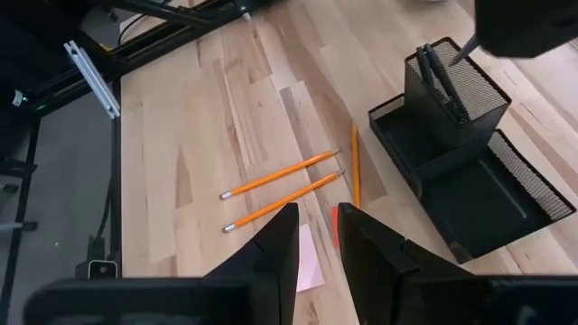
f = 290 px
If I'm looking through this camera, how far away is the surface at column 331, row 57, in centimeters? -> about 48.3 cm
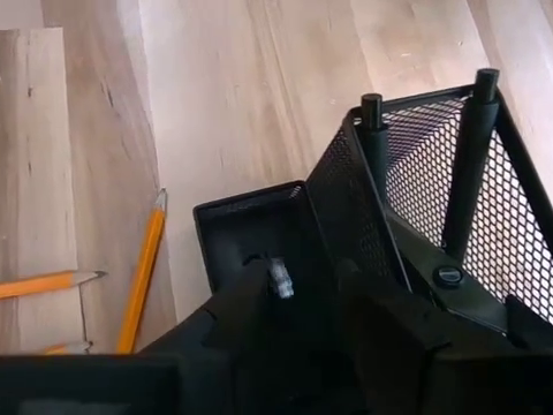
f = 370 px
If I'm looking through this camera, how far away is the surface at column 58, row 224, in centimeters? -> about 18.7 cm
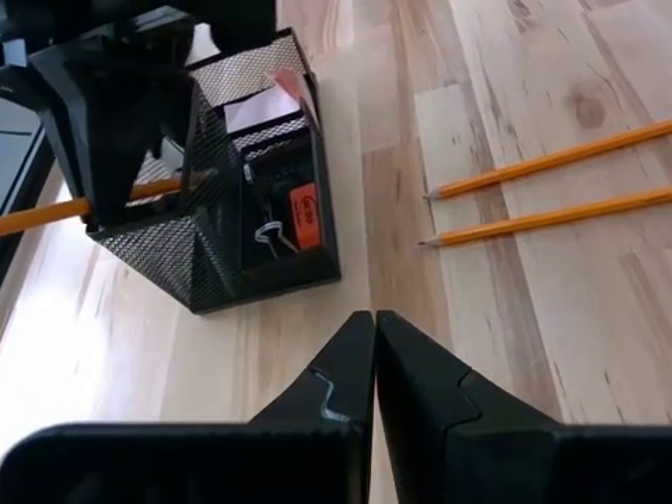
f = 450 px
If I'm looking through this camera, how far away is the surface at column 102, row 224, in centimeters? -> about 22.4 cm
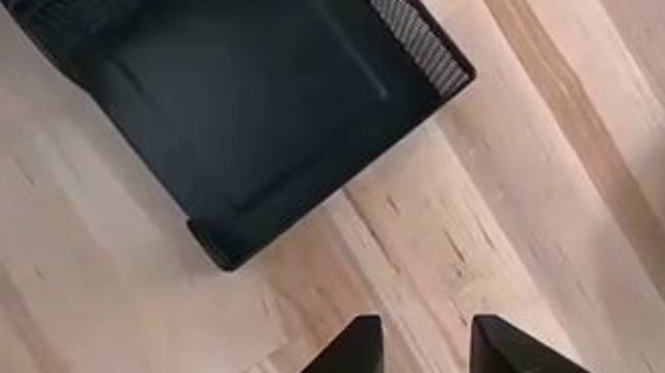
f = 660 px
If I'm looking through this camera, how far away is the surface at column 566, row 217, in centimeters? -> about 26.6 cm
